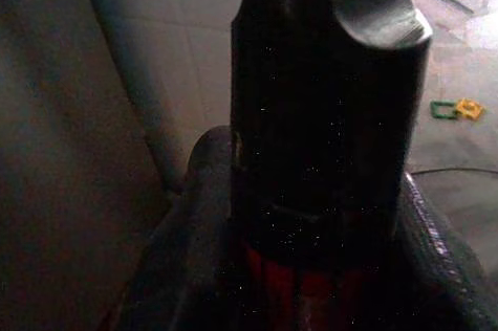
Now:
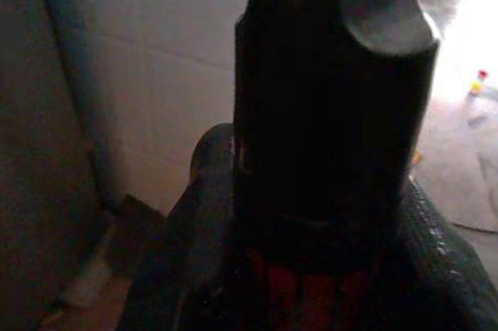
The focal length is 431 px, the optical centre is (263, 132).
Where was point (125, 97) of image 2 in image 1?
[172, 80]
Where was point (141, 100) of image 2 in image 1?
[187, 80]
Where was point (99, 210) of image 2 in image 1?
[161, 191]
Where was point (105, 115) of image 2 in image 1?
[156, 100]
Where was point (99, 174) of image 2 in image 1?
[158, 157]
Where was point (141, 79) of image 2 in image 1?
[184, 59]
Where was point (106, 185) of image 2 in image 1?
[166, 168]
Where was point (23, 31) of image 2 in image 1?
[69, 25]
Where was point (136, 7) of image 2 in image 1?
out of view
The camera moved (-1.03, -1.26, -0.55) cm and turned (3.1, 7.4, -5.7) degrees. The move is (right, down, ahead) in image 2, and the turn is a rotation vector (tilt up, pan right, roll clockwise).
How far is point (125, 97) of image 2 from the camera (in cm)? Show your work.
Same point in image 1: (172, 80)
Lens distortion: small
With the camera's turn undone = (172, 80) rotated by (-3.1, -7.4, 5.7) degrees = (117, 90)
Shift in x = 117 − 125 = -8 px, too small to triangulate
Depth by eye ≈ 76.5 cm
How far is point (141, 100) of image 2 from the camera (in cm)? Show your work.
Same point in image 1: (187, 80)
Lens distortion: small
With the camera's turn undone = (187, 80) rotated by (-3.1, -7.4, 5.7) degrees = (133, 92)
Shift in x = 133 − 141 = -8 px, too small to triangulate
Depth by eye ≈ 75.2 cm
